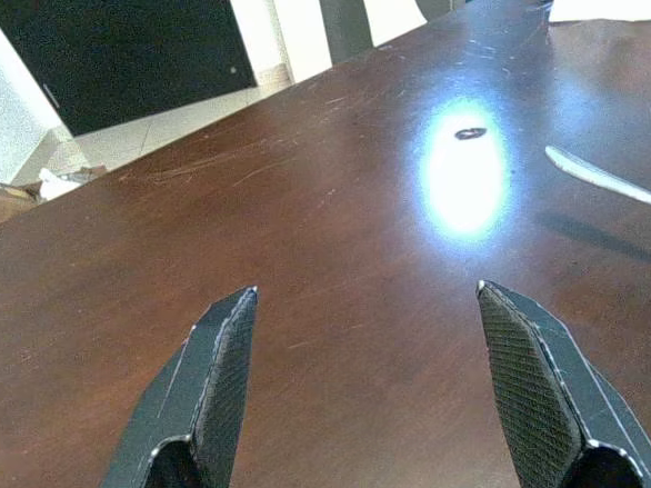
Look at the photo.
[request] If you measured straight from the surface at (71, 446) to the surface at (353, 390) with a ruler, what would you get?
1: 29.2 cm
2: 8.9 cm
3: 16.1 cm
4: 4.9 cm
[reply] 3: 16.1 cm
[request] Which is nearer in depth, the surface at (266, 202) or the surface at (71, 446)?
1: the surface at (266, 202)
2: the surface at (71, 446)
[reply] 2: the surface at (71, 446)
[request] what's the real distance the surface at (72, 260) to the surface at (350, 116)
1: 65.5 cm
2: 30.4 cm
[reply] 2: 30.4 cm
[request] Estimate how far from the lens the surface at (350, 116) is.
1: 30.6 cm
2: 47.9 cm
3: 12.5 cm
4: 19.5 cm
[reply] 2: 47.9 cm
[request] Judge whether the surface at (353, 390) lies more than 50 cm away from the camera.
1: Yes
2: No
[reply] 2: No
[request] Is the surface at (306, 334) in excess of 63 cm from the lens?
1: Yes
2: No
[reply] 2: No
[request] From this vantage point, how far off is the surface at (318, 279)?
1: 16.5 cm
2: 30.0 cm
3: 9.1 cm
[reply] 2: 30.0 cm
